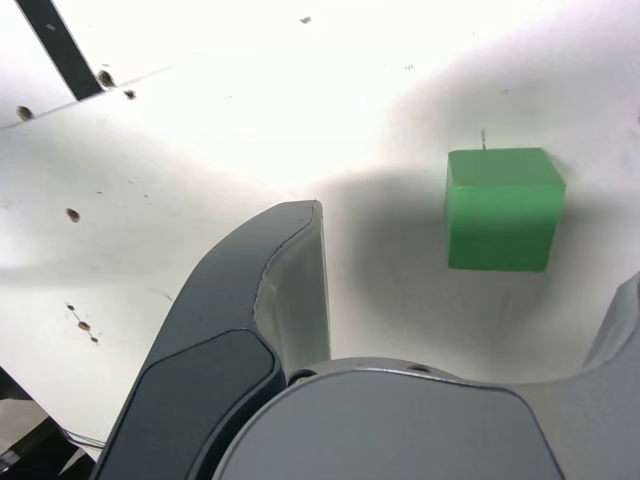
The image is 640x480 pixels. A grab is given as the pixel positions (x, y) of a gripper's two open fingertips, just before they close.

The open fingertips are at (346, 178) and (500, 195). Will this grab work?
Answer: No

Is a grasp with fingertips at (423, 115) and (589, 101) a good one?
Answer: No

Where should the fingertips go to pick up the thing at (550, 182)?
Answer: [[421, 198], [566, 198]]

